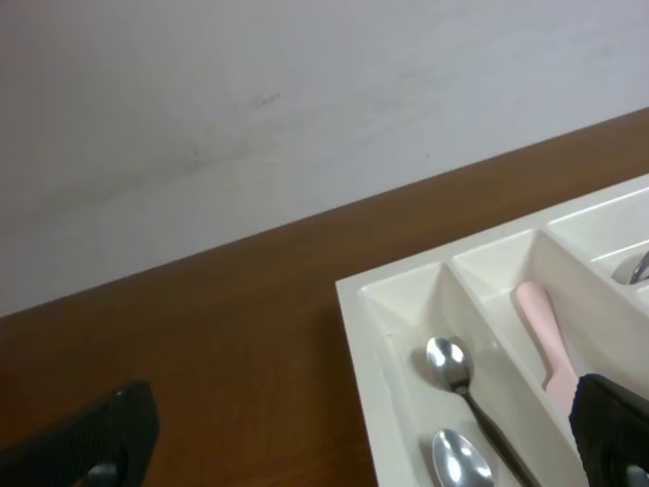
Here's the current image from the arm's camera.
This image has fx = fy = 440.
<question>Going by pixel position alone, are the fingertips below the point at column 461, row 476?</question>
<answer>no</answer>
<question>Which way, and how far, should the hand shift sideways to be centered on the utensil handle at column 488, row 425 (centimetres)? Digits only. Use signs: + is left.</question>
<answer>-7.6</answer>
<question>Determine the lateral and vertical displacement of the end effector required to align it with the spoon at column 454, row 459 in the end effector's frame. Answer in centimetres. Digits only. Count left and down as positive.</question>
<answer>-4.8, 13.8</answer>
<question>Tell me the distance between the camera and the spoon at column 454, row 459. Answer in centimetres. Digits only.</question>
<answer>23.9</answer>
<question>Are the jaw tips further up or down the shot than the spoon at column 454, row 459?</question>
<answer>up</answer>
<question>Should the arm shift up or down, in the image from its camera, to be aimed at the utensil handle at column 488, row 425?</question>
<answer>down</answer>
